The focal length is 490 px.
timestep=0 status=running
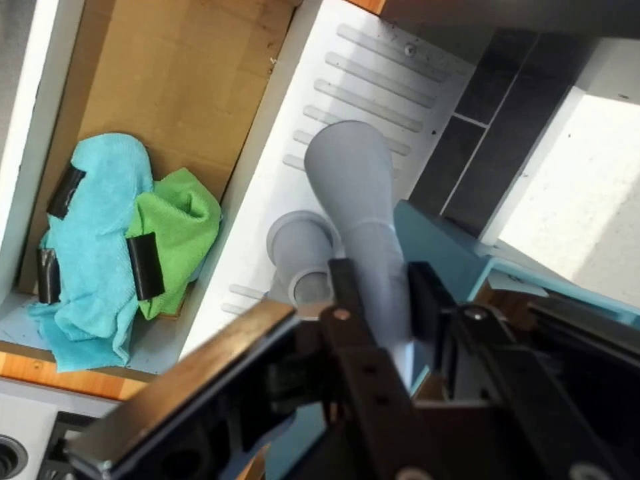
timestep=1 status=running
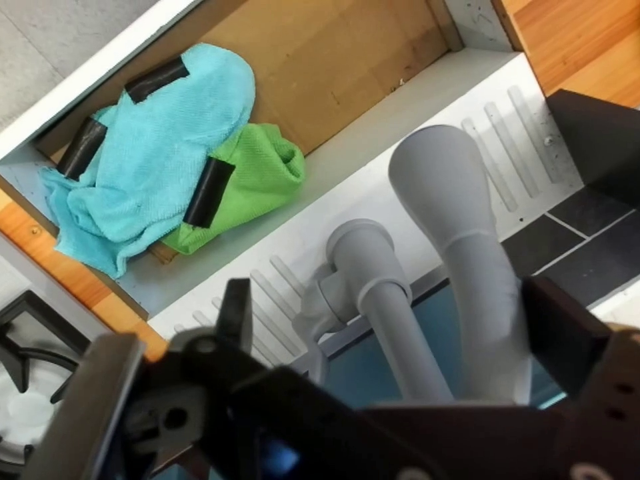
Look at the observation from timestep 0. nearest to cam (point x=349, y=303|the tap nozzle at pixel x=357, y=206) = point x=349, y=303
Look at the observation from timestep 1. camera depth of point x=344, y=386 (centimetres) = 30.3
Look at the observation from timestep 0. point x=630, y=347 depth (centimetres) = 11.0
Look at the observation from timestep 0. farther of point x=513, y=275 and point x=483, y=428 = point x=513, y=275
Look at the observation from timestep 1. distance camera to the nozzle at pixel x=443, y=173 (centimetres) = 19.7
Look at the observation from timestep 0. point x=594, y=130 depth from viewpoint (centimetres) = 109.8
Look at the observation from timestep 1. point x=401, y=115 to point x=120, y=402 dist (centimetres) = 33.1
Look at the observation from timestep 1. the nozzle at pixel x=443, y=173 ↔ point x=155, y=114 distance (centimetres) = 25.5
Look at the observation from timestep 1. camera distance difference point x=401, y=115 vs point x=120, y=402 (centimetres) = 28.8
